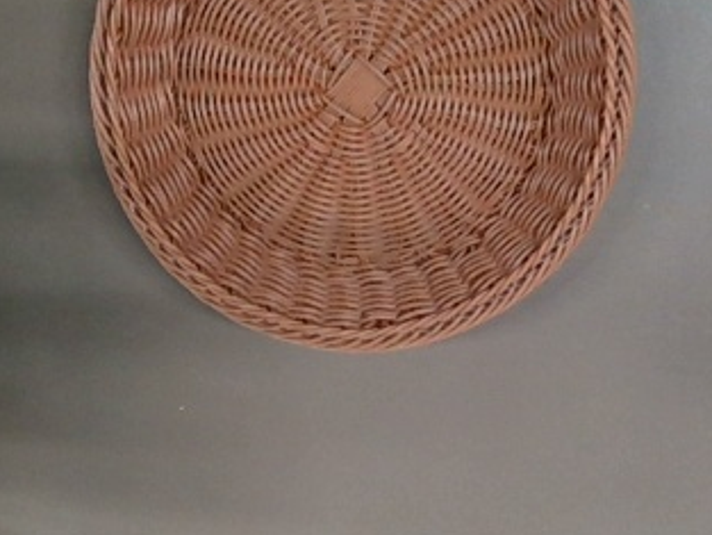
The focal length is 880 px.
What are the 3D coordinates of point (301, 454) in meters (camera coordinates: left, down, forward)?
(0.038, 0.129, 0.602)

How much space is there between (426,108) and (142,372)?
0.26m

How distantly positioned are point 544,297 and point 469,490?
5.77 inches

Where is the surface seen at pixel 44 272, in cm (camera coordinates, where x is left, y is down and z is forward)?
(20.5, 0.3, 57.3)

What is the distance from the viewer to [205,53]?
52.3cm

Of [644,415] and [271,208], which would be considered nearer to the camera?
[271,208]

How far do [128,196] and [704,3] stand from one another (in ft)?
1.14

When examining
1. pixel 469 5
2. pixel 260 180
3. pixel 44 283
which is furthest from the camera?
pixel 44 283

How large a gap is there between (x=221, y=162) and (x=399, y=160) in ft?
0.35

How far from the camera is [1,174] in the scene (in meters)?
0.56

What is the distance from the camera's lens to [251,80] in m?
0.53

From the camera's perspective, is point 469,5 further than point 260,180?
No

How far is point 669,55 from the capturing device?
0.52 metres

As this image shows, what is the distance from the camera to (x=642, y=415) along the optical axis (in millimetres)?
583

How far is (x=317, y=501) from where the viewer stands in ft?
2.01

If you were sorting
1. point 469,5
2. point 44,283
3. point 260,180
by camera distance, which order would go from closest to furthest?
1. point 469,5
2. point 260,180
3. point 44,283

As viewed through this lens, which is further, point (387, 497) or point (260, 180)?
point (387, 497)

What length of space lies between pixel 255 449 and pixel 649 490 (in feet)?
0.89

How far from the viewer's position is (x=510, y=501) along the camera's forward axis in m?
0.60

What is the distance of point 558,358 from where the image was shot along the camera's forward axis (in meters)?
0.57

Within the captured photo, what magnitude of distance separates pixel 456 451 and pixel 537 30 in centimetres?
27.6

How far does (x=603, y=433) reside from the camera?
0.59 metres

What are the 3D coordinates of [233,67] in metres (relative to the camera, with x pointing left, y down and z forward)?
(0.073, -0.118, 0.524)
